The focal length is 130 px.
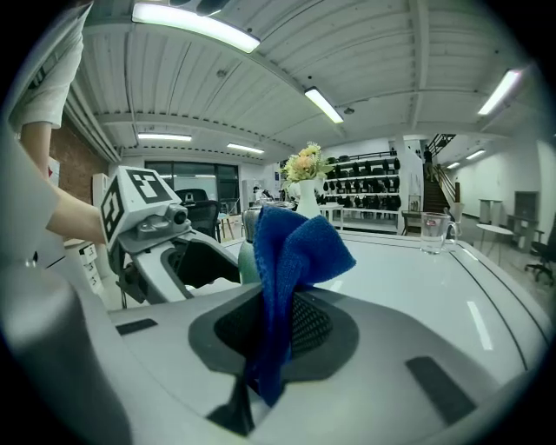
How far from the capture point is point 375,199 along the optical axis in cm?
275.8

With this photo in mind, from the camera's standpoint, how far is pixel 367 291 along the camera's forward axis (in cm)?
17.2

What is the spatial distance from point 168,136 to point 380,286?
390.0 centimetres

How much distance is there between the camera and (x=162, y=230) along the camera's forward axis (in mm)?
115

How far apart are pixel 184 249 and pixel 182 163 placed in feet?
15.859

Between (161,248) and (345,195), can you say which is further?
(345,195)

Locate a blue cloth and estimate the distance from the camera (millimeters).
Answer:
(291, 262), 90 millimeters

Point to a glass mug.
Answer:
[436, 234]

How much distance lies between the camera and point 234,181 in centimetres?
444.5

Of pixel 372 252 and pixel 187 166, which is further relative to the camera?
pixel 187 166

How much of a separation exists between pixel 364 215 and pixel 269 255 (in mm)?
4176

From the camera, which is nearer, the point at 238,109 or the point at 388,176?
the point at 238,109

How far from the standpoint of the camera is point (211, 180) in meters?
4.129

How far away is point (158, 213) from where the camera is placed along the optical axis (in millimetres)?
118

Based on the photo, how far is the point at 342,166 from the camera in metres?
3.074

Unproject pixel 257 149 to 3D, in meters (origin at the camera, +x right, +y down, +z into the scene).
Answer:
(-0.636, -2.102, 3.597)

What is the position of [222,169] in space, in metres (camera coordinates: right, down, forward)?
(-1.953, -1.758, 4.185)

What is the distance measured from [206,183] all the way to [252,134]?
2.269m

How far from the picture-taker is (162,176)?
3201 mm
